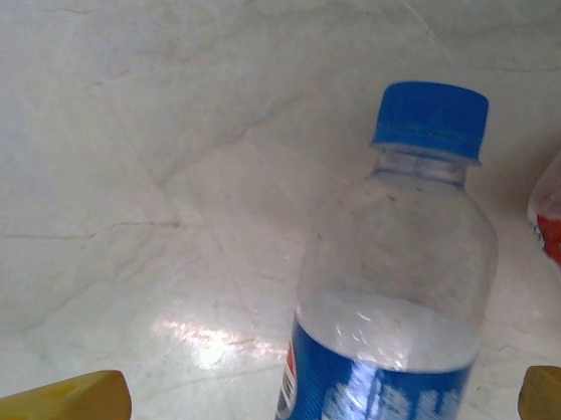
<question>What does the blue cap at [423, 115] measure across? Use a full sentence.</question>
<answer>The physical width of the blue cap at [423, 115] comes out to 0.016 m.</answer>
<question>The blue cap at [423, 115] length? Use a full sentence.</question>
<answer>End to end, the blue cap at [423, 115] spans about 0.028 m.</answer>
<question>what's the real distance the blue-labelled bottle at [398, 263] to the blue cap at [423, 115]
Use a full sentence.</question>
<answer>Taking depth into account, the blue-labelled bottle at [398, 263] and the blue cap at [423, 115] are 0.039 m apart.</answer>
